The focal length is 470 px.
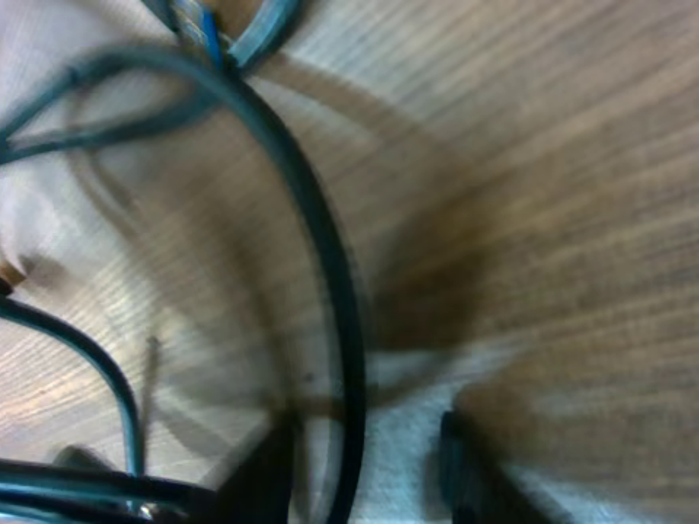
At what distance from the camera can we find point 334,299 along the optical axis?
10.7 centimetres

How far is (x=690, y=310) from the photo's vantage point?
6.7cm

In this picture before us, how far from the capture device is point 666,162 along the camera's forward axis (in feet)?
0.211

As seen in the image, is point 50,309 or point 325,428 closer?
point 325,428

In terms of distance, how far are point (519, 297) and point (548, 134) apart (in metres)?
0.028

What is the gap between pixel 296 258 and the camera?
112 millimetres

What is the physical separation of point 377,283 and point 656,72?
0.060 metres

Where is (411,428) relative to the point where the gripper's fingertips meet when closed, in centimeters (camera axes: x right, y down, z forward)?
(0.9, 0.3, 1.0)

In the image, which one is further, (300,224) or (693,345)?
(300,224)

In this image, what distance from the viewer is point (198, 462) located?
16.5cm

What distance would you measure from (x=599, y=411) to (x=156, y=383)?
142mm

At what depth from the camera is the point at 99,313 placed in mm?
178

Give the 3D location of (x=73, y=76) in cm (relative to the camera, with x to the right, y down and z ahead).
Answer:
(-8.2, -5.6, 14.5)

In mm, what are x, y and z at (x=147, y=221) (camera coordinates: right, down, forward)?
(-60, -12, 143)

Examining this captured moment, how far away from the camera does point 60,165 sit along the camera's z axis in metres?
0.165

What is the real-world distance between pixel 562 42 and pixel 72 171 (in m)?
0.155

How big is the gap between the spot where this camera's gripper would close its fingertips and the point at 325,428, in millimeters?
30

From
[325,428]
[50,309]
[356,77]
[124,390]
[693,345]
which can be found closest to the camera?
[693,345]

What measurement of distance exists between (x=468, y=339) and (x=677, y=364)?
0.035 meters

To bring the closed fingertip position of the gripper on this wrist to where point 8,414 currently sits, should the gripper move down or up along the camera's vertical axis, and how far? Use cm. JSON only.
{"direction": "down", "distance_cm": 5.2}

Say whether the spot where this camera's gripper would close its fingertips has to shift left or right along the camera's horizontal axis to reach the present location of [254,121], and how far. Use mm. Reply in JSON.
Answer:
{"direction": "left", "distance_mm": 26}

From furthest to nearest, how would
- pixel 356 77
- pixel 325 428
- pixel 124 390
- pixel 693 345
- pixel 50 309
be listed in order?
pixel 50 309 → pixel 124 390 → pixel 325 428 → pixel 356 77 → pixel 693 345

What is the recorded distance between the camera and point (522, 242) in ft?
0.261

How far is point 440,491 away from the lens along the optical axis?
105mm

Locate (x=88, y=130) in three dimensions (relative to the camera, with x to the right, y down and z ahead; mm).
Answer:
(-80, -41, 149)

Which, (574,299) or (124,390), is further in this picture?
(124,390)

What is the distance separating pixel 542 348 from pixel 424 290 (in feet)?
0.080
